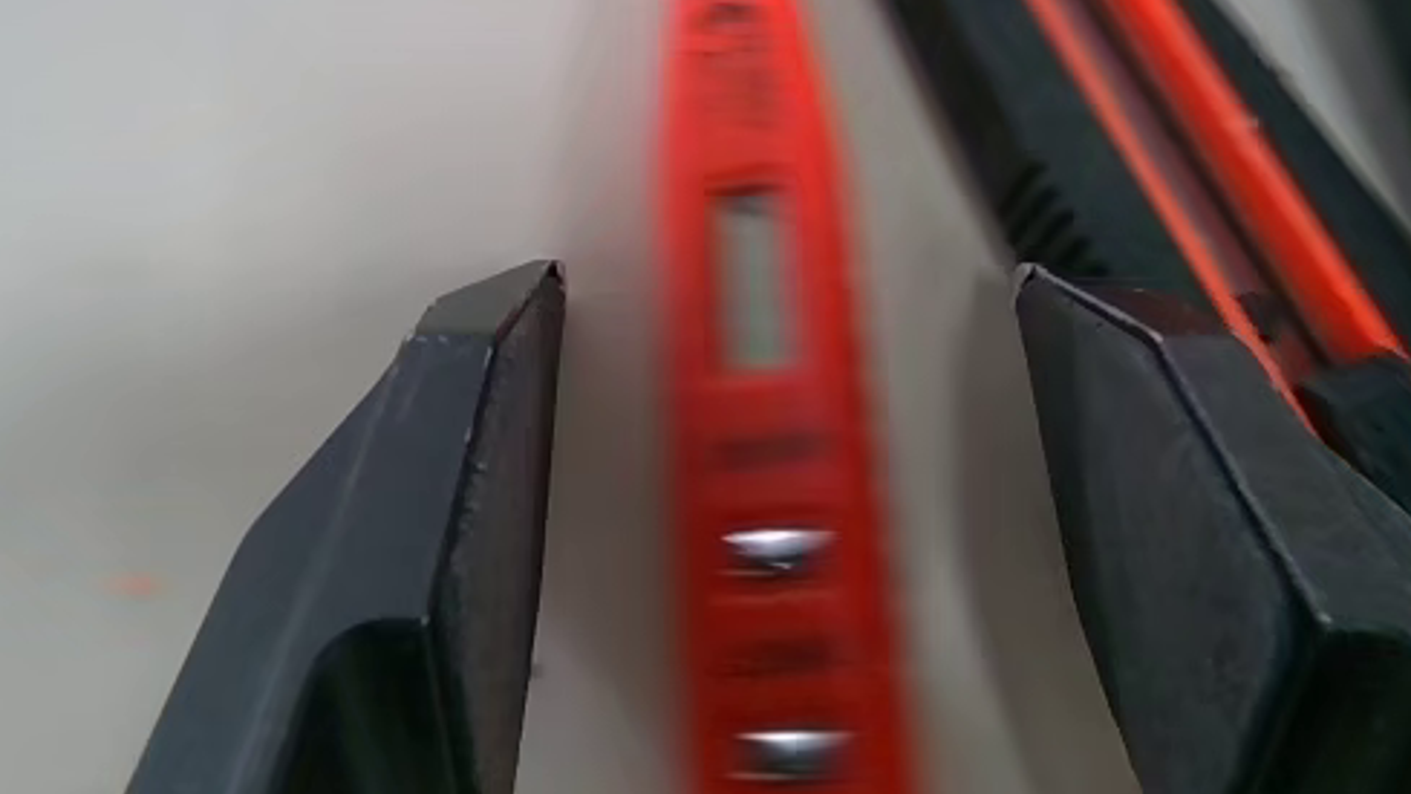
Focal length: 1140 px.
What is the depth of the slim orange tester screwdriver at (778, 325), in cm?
9.3
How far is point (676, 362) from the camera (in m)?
0.092
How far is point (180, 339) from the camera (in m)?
0.098
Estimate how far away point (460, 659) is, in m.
0.063
